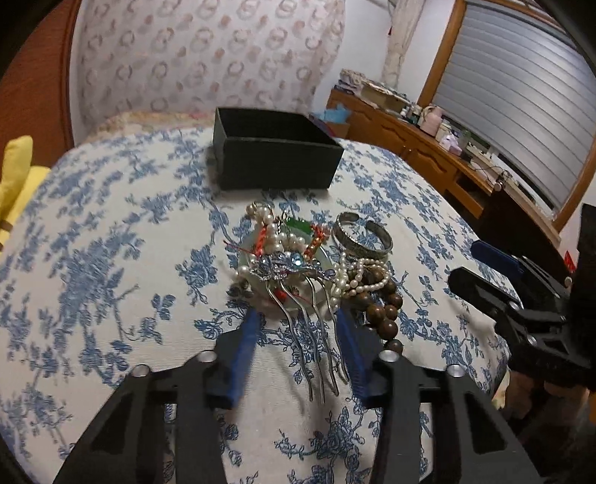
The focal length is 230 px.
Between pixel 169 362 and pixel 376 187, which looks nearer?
pixel 169 362

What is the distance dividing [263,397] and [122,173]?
27.3cm

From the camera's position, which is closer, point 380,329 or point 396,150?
point 380,329

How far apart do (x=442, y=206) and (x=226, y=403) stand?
1.426ft

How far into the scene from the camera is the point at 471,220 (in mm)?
1080

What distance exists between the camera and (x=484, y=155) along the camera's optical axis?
3.896 feet

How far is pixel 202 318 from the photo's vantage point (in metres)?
0.130

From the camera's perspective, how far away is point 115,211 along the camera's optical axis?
16.8 cm

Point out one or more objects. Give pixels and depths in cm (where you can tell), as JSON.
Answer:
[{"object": "blue jewelled hair comb", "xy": [297, 263], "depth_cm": 14.5}, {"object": "silver cuff bangle", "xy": [362, 236]}, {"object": "open black box", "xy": [274, 149], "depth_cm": 20.8}]

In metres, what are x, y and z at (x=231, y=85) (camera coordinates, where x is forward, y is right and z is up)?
(1.618, -0.572, 1.361)

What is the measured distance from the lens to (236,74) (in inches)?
61.45

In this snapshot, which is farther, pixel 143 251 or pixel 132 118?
pixel 132 118

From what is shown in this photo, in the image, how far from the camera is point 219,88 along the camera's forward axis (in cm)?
159.5

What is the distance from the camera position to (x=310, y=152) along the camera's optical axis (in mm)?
225

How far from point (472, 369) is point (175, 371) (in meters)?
0.230

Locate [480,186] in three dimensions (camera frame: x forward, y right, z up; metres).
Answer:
(0.950, 0.991, 0.317)

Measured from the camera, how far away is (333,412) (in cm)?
10.7

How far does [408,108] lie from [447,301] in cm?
195.0
